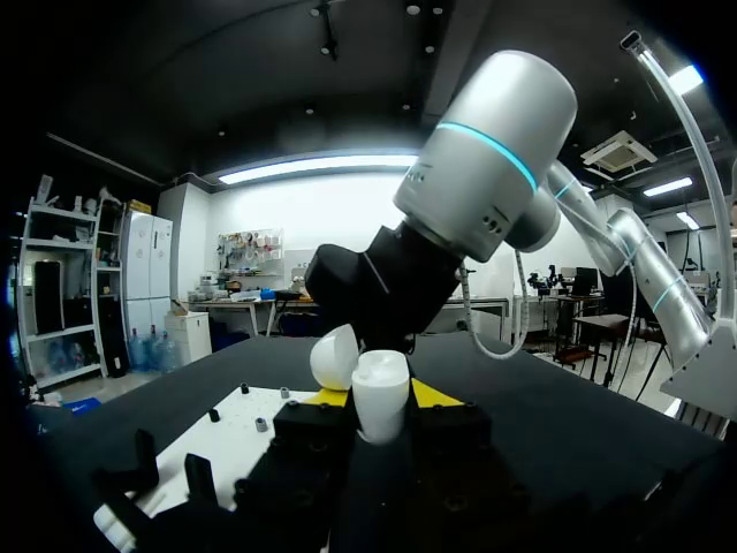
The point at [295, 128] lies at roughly 2.67 metres from the camera.
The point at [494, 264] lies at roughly 3.01 metres from the camera.
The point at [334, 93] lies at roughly 2.25 metres from the camera.
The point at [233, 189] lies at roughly 3.12 metres from the camera.
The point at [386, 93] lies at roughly 2.31 metres from the camera.
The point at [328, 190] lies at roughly 3.14 metres from the camera.
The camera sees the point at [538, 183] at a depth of 0.14 metres.
